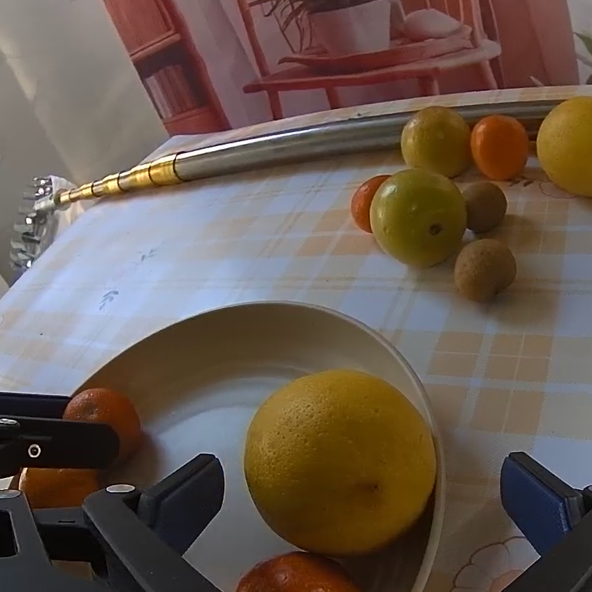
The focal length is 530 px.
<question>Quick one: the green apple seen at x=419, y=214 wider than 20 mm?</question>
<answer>yes</answer>
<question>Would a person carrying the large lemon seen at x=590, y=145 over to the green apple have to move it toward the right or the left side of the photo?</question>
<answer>left</answer>
